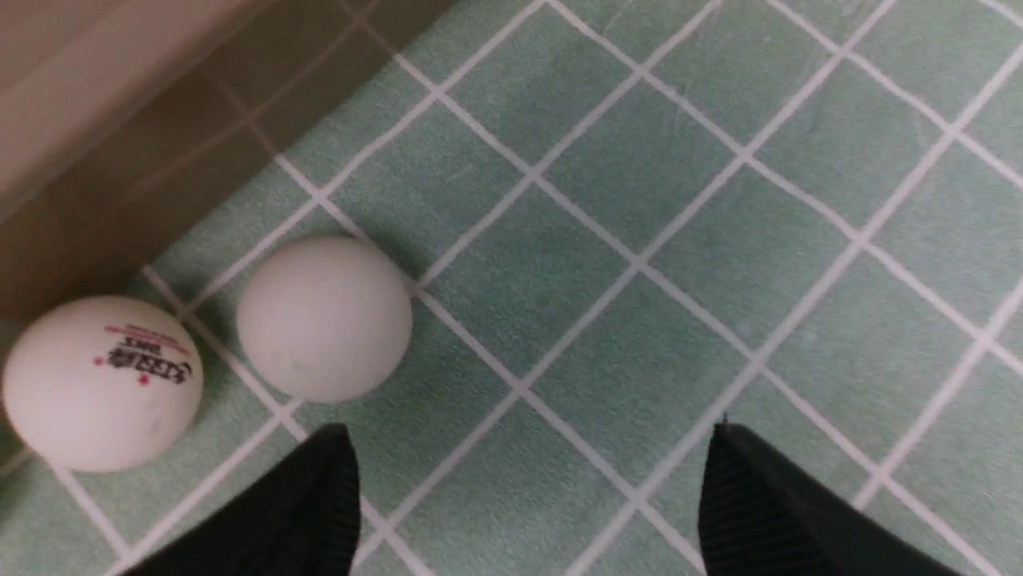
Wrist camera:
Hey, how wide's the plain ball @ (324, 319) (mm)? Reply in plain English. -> The plain ball @ (324, 319) measures 41 millimetres across.
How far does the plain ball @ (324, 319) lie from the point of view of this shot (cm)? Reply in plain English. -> The plain ball @ (324, 319) sits 16 centimetres from the camera.
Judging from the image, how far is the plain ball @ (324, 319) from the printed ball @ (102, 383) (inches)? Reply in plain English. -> The distance separating the plain ball @ (324, 319) and the printed ball @ (102, 383) is roughly 2 inches.
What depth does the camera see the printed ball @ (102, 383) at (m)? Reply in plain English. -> From the viewpoint of this photo, the printed ball @ (102, 383) is 0.15 metres away.
